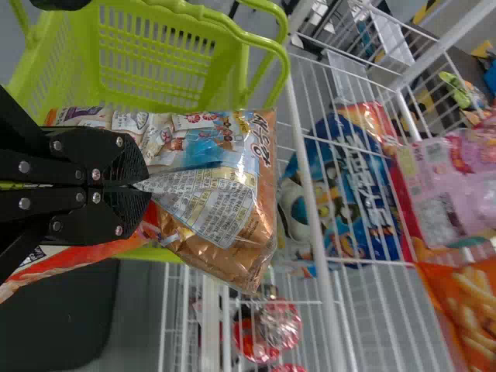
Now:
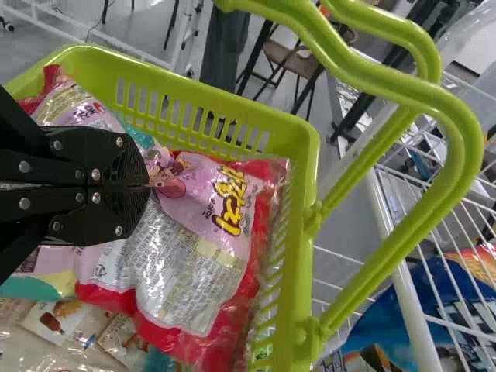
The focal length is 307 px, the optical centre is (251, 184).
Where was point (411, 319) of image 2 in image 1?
[298, 137]
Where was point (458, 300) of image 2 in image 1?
[339, 135]
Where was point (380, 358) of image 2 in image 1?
[300, 177]
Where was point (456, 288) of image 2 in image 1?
[339, 129]
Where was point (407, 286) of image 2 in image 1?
[298, 123]
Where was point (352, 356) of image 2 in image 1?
[285, 181]
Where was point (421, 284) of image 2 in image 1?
[323, 130]
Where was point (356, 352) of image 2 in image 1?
[288, 178]
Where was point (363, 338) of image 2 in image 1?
[292, 170]
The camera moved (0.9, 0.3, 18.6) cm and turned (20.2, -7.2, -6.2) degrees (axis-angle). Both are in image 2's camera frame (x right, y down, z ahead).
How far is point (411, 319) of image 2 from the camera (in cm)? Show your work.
Match in image 1: (298, 137)
Lens distortion: small
Without the rotation = (298, 137) rotated by (-20.2, 7.2, 6.2) degrees = (339, 254)
Parallax in x = 339 − 411 = -72 px
Pixels from centre = 339 − 251 = 88 px
Depth = (focal length × move right − pixels from centre × move ahead) ÷ parallax = (307 × 0.9 − 88 × 18.6) ÷ (-72) = (276.3 − 1636.8) ÷ (-72) = -1360.5 ÷ (-72) = 18.9 cm
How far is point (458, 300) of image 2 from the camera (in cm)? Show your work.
Match in image 1: (339, 135)
Lens distortion: small
Without the rotation = (339, 135) rotated by (-20.2, 7.2, 6.2) degrees = (383, 257)
Parallax in x = 383 − 458 = -75 px
Pixels from centre = 383 − 251 = 132 px
Depth = (focal length × move right − pixels from centre × move ahead) ÷ parallax = (307 × 0.9 − 132 × 18.6) ÷ (-75) = (276.3 − 2455.2) ÷ (-75) = -2178.9 ÷ (-75) = 29.1 cm
